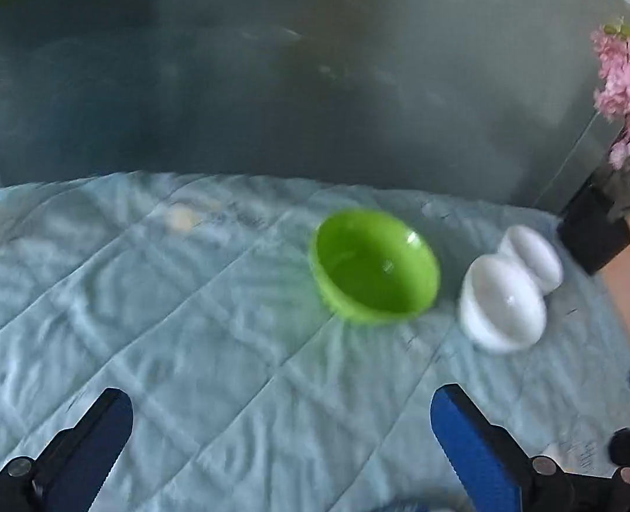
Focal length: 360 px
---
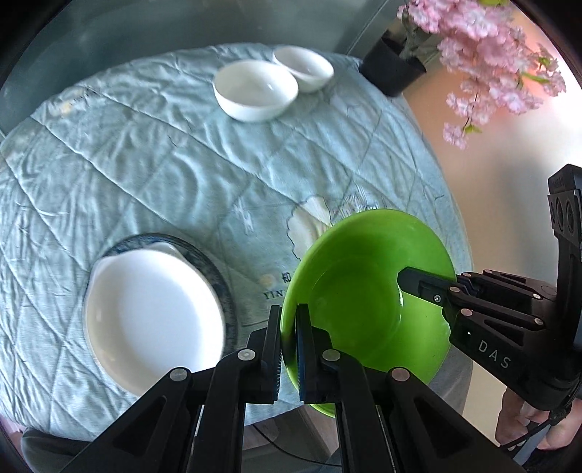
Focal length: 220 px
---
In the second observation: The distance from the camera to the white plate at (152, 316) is 0.19 meters.
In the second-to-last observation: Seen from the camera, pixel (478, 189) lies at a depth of 0.68 meters.
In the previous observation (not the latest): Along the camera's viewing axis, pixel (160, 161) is 0.55 meters out.
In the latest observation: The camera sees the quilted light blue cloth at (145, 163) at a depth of 0.22 meters.
